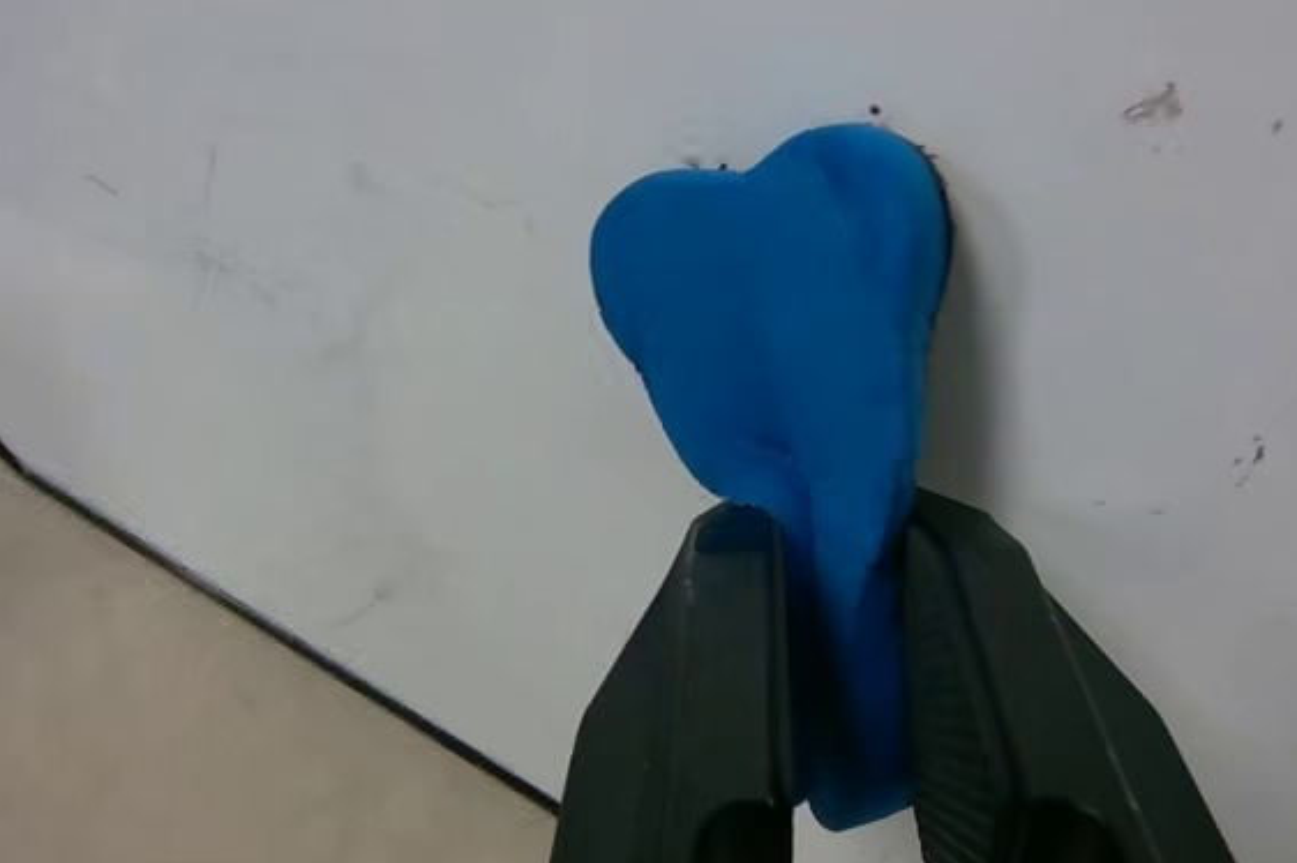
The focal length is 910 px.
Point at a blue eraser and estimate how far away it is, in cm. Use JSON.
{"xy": [769, 296], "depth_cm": 9.1}
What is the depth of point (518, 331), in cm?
12.2
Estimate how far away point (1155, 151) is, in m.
0.083
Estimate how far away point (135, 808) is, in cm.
16.8
